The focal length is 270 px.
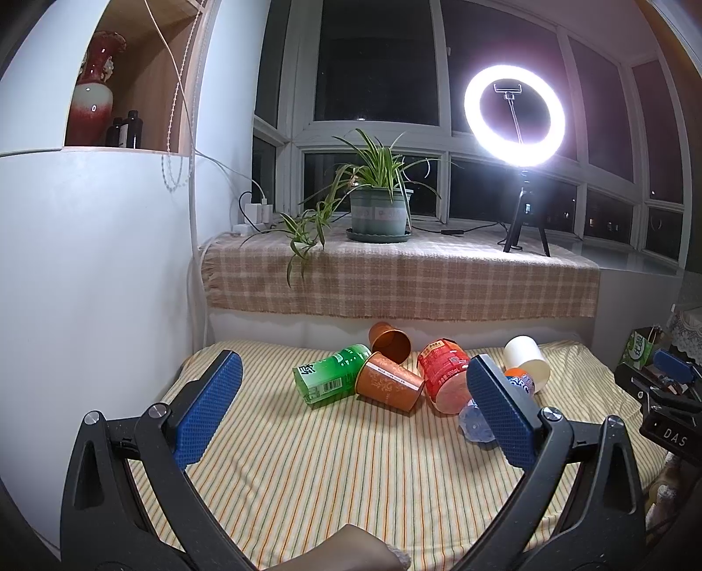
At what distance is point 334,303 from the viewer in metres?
0.52

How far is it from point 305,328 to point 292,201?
78.3 centimetres

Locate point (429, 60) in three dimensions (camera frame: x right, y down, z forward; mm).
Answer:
(374, -1053, 952)

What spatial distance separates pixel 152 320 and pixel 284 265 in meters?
0.28

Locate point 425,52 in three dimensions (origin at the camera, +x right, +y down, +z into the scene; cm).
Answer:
(35.6, -110.4, 93.9)

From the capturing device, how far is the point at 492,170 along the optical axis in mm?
1116

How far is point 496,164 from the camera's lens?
110.3cm

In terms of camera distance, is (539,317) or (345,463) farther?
(539,317)

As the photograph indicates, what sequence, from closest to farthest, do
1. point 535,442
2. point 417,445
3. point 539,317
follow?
point 535,442 < point 417,445 < point 539,317

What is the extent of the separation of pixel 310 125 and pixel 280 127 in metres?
0.14

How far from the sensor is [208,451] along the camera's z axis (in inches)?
10.00

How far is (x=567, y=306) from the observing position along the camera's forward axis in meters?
0.48

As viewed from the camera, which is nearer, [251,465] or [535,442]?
[535,442]

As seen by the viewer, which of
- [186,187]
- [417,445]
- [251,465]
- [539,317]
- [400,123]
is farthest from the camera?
[400,123]

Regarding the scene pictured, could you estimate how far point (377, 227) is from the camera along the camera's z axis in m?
0.57

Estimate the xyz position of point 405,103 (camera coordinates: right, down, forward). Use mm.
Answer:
(243, -809, 1042)

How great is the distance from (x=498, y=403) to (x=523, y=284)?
505mm

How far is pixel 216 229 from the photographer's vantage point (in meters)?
0.58

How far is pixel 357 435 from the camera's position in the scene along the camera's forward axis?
31.1 cm

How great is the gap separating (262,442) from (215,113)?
2.156ft

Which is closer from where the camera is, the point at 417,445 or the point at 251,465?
the point at 251,465

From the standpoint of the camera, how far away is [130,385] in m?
0.31

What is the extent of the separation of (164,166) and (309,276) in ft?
1.16
